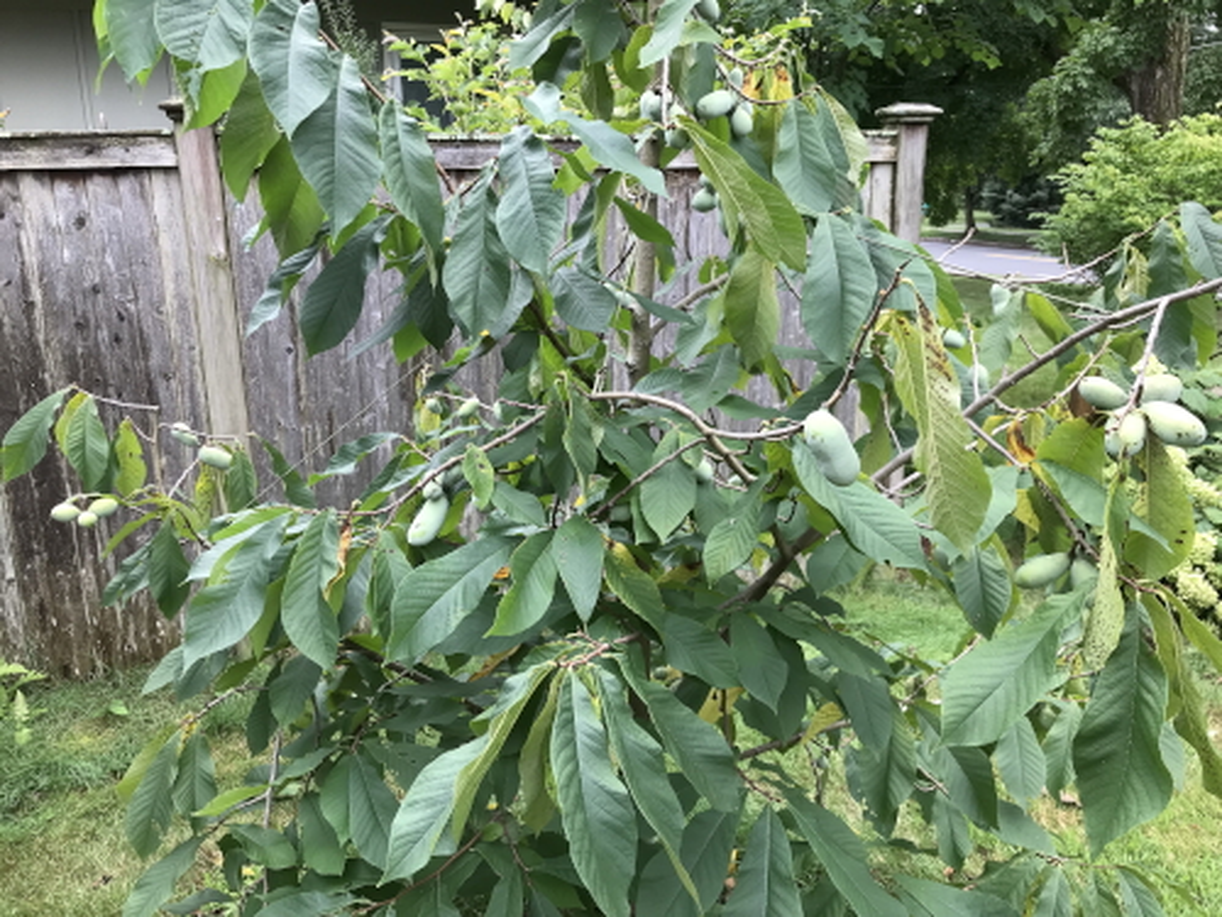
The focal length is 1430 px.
Of the large green leaf at pixel (1123, 742) and point (208, 194), the more distant from the viewpoint is point (208, 194).
For the unripe fruit cluster at pixel (1145, 416) versus the fence post at pixel (211, 275), closer to the camera is the unripe fruit cluster.
The depth gap between the green fruit at pixel (832, 448) and the farther point (76, 257) is 2.13 m.
The distance from the camera to point (898, 769) is 2.09 m.
The distance between the lens and point (893, 143) is 4.43 m.
